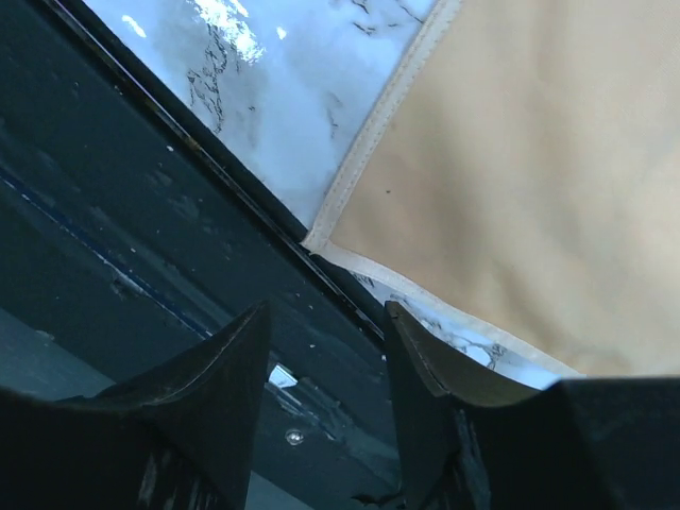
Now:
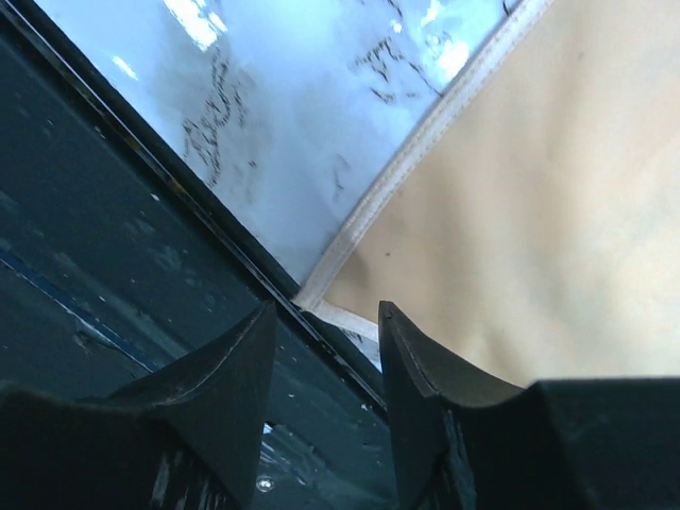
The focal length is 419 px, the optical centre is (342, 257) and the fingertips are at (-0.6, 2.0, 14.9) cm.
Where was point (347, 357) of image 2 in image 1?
[361, 304]
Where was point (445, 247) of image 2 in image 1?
[444, 180]
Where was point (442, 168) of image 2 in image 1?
[431, 96]
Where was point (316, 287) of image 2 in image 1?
[322, 229]
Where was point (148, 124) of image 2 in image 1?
[158, 79]
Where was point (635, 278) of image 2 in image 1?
[656, 206]
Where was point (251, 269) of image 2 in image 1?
[261, 215]
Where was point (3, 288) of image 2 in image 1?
[50, 240]
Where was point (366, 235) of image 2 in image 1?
[364, 172]
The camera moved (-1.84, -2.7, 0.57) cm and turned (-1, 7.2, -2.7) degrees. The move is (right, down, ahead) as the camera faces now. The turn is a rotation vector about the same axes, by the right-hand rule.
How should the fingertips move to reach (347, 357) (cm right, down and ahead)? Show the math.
Same point in image 1: (361, 304)
Lens distortion: small
Corrected for the turn = (361, 304) rotated by (1, -7.2, 2.7) degrees = (306, 296)
Shift in y = 296 - 357 = -61 px
Pixels from centre = 296 - 257 = 39 px
Depth = (focal length × move down - pixels from centre × move ahead) / shift = (419 × (-2.7) - 39 × 0.57) / (-61) = (-1131.3 - 22.23) / (-61) = -1153.53 / (-61) = 18.9 cm
Right of the camera = (x - centre x) × depth / focal length = (347 - 342) × 18.9 / 419 = 0.2 cm
Down from the camera = (y - centre y) × depth / focal length = (357 - 257) × 18.9 / 419 = 4.5 cm
From the fingertips = (right, down, depth) - fingertips = (0.2, 4.5, 18.9) - (-0.6, 2.0, 14.9) = (0.8, 2.5, 4.0) cm
Between the fingers? no
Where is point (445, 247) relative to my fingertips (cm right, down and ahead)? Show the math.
Same point in image 1: (444, 180)
Lens distortion: small
Corrected for the turn = (444, 180) rotated by (1, -7.2, 2.7) degrees = (393, 178)
Shift in y = 178 - 247 = -69 px
Pixels from centre = 178 - 257 = -79 px
Depth = (focal length × move down - pixels from centre × move ahead) / shift = (419 × (-2.7) - (-79) × 0.57) / (-69) = (-1131.3 - (-45.03)) / (-69) = -1086.27 / (-69) = 15.7 cm
Right of the camera = (x - centre x) × depth / focal length = (445 - 342) × 15.7 / 419 = 3.9 cm
Down from the camera = (y - centre y) × depth / focal length = (247 - 257) × 15.7 / 419 = -0.4 cm
From the fingertips = (right, down, depth) - fingertips = (3.9, -0.4, 15.7) - (-0.6, 2.0, 14.9) = (4.5, -2.4, 0.8) cm
Between the fingers? no
